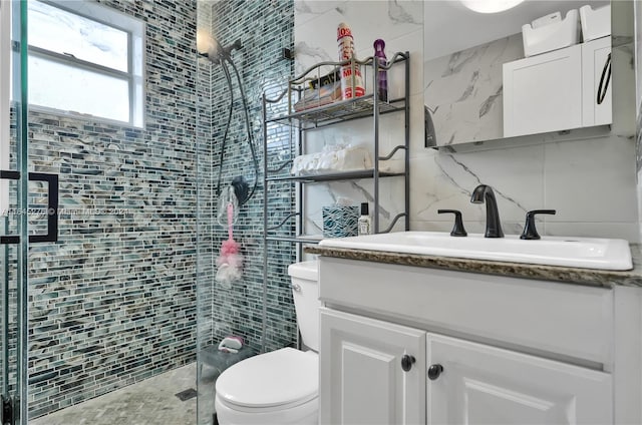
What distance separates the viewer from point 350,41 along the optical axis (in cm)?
154

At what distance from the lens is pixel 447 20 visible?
4.37 ft

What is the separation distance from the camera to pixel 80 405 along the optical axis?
6.22 ft

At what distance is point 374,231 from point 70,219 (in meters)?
1.61

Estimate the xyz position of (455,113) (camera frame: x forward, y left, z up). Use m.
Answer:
(1.31, -0.49, 0.36)

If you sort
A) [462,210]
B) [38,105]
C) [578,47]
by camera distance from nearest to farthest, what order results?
[578,47] < [462,210] < [38,105]

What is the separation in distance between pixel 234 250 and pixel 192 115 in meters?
1.08

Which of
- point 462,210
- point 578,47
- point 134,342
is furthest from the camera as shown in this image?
point 134,342

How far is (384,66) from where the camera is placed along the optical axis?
4.82 feet

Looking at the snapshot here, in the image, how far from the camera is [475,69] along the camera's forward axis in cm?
126

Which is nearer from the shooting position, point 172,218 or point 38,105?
point 38,105

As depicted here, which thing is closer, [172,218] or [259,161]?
[259,161]

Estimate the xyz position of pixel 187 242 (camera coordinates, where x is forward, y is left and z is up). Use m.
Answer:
(2.38, 0.89, -0.20)

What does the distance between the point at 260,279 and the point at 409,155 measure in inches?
39.1

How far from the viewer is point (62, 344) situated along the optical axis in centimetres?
186

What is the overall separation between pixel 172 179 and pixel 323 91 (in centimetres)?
125

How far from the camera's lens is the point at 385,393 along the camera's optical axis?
0.88 m

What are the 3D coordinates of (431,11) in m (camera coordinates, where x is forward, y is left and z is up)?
(1.38, -0.43, 0.77)

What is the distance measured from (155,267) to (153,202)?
0.40m

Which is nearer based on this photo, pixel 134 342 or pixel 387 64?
pixel 387 64

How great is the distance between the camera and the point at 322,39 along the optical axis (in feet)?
5.96

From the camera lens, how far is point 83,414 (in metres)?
1.83

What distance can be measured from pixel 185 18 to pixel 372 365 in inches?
95.9
